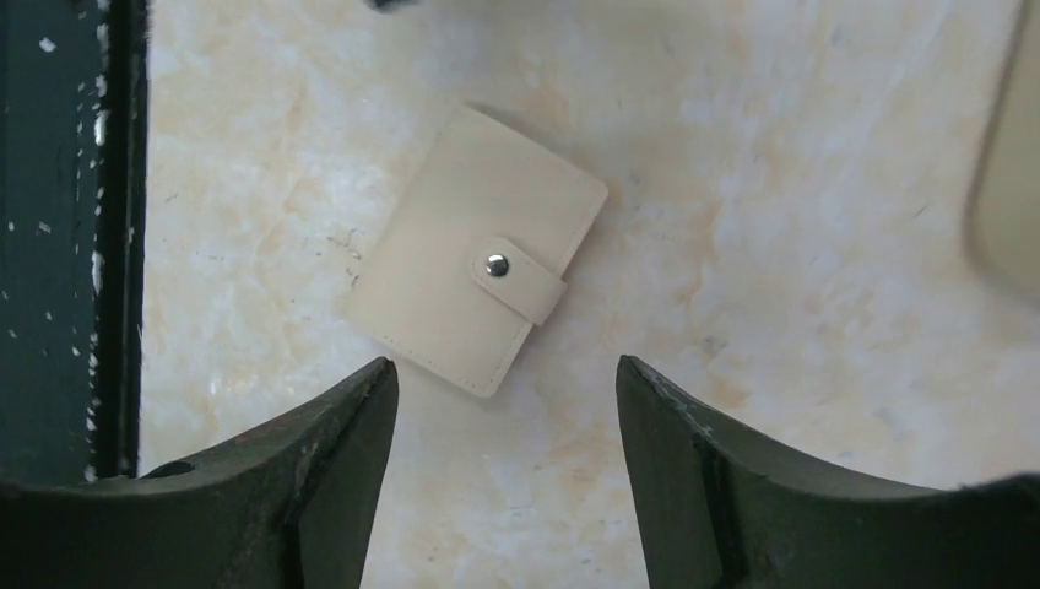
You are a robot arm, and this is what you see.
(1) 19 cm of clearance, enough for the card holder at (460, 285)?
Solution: Yes.
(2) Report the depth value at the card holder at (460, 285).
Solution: The card holder at (460, 285) sits about 223 mm away.
